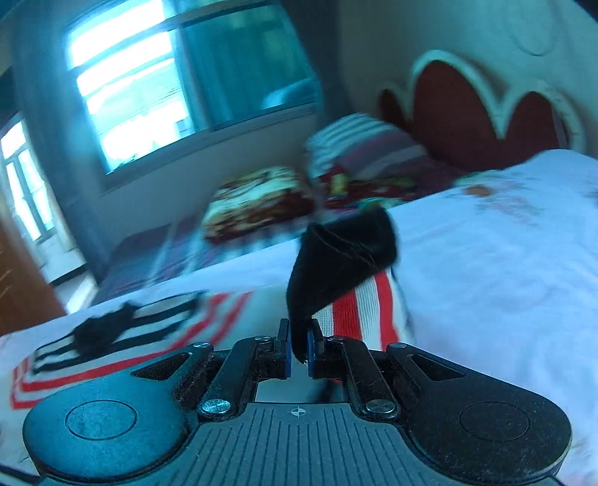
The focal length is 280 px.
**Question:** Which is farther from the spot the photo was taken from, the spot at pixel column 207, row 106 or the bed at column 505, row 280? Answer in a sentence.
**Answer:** Between the spot at pixel column 207, row 106 and the bed at column 505, row 280, the one lying at greater depth is the spot at pixel column 207, row 106.

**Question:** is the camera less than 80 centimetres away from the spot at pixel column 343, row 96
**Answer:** No

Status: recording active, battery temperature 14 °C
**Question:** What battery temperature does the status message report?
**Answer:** 14 °C

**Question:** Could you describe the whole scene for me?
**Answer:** A black two-fingered gripper in the foreground holds a dark piece of fabric above a bed with a white sheet, where a striped garment lies spread out. Behind it are a dark red headboard with a pale scalloped edge, a striped surface with folded bedding and pillows, and a bright window with curtains.

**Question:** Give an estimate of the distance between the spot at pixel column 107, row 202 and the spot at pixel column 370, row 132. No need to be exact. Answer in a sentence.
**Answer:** Going straight from the spot at pixel column 107, row 202 to the spot at pixel column 370, row 132 covers 163 centimetres.

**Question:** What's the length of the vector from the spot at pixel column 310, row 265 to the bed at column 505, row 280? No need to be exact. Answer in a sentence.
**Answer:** The distance from the spot at pixel column 310, row 265 to the bed at column 505, row 280 is 25 centimetres.

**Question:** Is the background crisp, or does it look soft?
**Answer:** Soft and somewhat blurry

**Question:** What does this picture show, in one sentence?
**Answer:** A black gripper is handling part of a striped garment with dark fabric on a white-sheeted bed in a bedroom.

